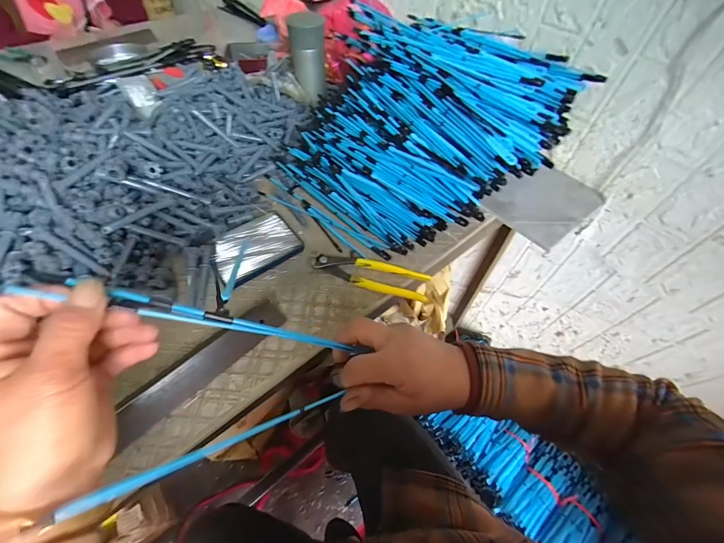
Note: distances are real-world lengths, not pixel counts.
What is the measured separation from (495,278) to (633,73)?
52.2cm

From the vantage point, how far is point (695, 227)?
477mm

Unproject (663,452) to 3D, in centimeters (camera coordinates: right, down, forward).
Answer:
(22.2, 13.4, 23.0)

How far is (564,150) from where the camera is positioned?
569mm

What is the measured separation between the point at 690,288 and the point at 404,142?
20.92 inches

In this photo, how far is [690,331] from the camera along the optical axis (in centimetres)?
54.0

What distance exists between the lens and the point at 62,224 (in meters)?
0.40

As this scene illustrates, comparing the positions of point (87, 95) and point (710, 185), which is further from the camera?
point (87, 95)

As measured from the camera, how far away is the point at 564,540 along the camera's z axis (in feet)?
2.54

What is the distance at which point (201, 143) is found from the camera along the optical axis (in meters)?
0.54

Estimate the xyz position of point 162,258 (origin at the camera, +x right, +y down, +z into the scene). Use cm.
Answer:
(-28.5, -1.8, 44.5)

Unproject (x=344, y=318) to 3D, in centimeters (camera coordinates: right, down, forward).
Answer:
(-2.3, 6.1, 40.6)

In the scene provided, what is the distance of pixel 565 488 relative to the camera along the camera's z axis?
83.5 centimetres

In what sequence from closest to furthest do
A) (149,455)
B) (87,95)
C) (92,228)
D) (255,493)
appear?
(149,455) < (92,228) < (87,95) < (255,493)

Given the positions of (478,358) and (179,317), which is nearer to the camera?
(179,317)

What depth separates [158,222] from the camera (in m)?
0.46

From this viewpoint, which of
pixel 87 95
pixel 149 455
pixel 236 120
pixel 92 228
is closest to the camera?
pixel 149 455

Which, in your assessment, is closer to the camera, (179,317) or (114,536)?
(179,317)

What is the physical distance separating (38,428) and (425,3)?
84.1 centimetres

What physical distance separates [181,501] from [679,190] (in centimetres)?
134.6

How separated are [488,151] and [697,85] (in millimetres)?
269

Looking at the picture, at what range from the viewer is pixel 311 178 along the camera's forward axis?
536mm

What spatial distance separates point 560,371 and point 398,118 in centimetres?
40.3
